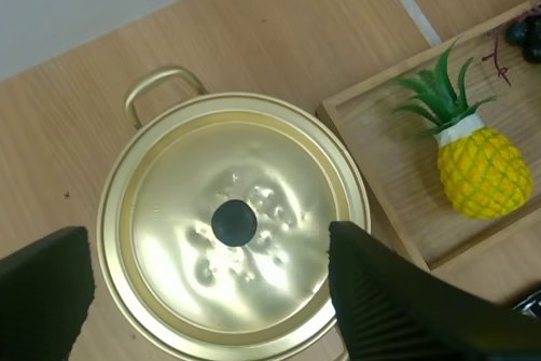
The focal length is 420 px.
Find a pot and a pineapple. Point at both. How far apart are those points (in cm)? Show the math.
Pot: at (224, 192), depth ≈ 26.5 cm
Pineapple: at (485, 174), depth ≈ 28.8 cm
Gap in the image plane ≈ 17.9 cm
Depth gap = 28.8 − 26.5 = 2.3 cm
Distance = √(gap in the image plane² + depth gap²) = √(17.9² + 2.3²) = 18.0 cm
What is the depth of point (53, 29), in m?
0.332
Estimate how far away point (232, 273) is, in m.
0.257
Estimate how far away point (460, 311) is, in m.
0.066
